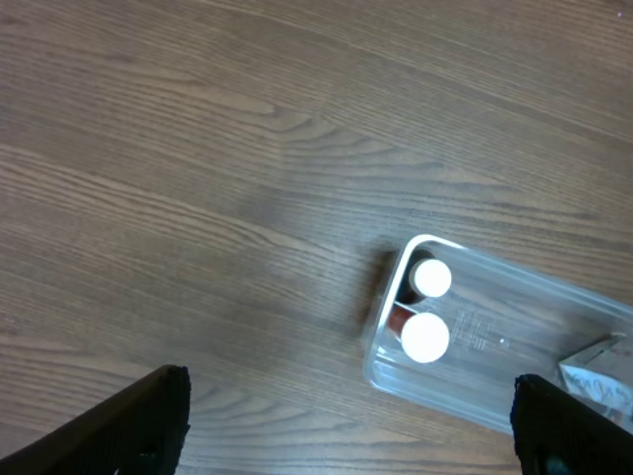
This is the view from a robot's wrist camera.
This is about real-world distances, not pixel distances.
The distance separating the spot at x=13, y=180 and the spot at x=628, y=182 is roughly 64.0 cm.
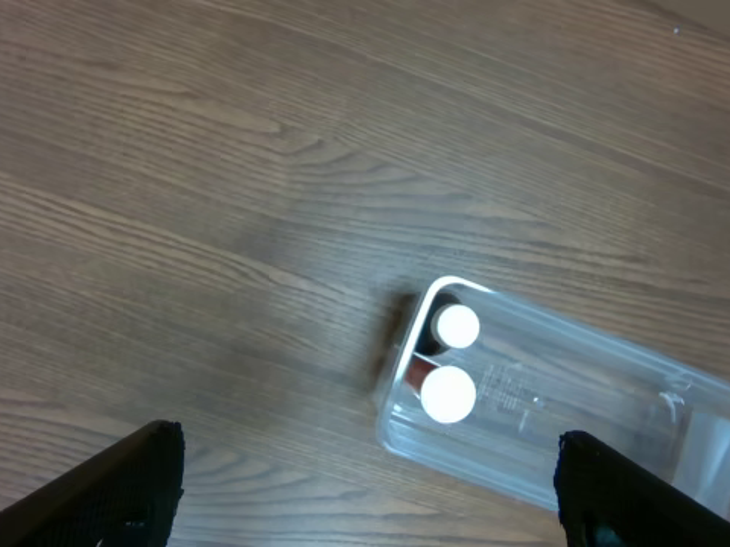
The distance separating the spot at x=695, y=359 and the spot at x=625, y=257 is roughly 12.4 cm.
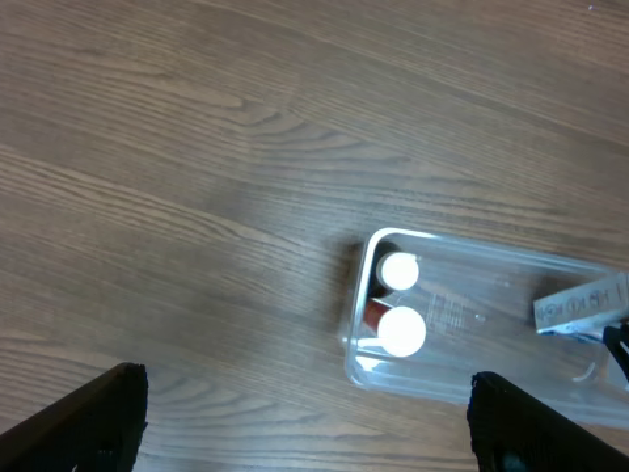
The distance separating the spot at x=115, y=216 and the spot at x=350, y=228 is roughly 23.3 cm.
